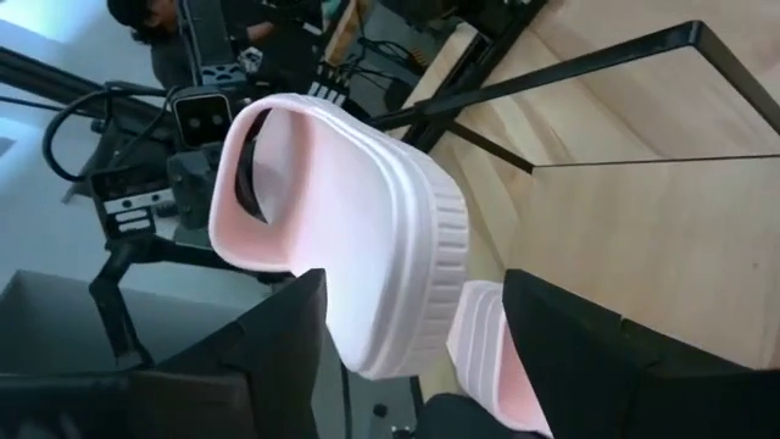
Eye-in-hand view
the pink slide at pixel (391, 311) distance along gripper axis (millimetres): 7
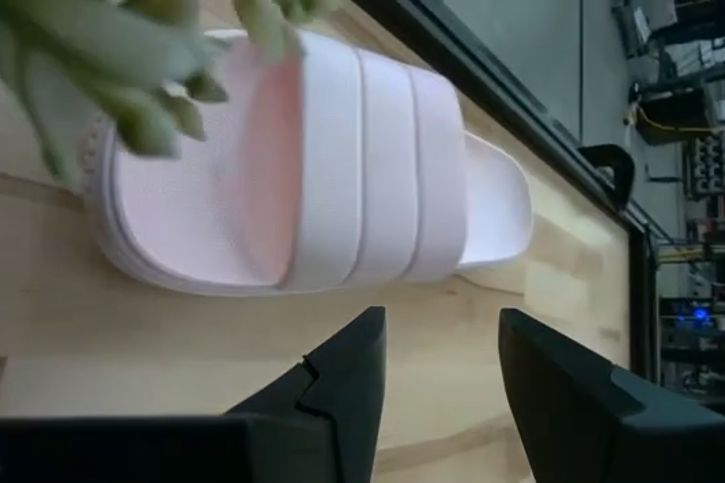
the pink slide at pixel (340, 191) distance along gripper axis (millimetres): 57
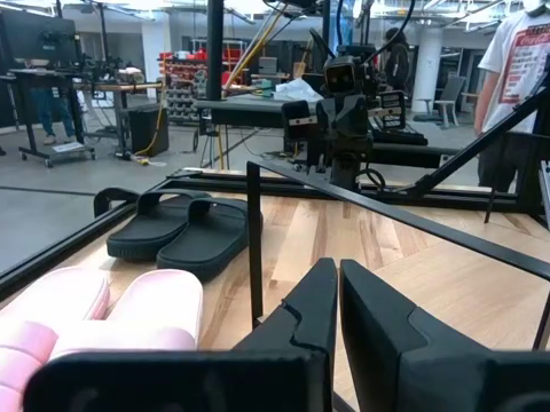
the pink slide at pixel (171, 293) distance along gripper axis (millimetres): 276
